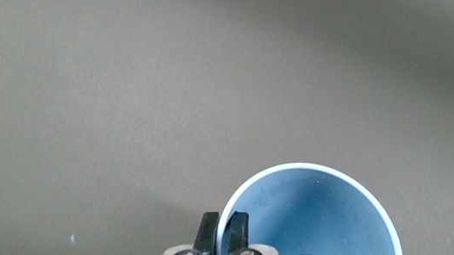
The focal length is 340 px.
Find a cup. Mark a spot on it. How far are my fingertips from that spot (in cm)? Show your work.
Where the fingertips would meet: at (226, 247), depth ≈ 16.4 cm
Cup: at (307, 208), depth ≈ 19.0 cm
Ahead = object depth - fingertip depth = 19.0 - 16.4 = 2.6 cm
Right of the fingertips ≈ 4.4 cm
Down from the fingertips ≈ -1.3 cm
Distance = √(ahead² + right² + down²) = √(2.6² + 4.4² + (-1.3)²) = 5.3 cm
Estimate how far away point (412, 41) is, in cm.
36.4
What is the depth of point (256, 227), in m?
0.20
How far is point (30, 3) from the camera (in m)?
0.37
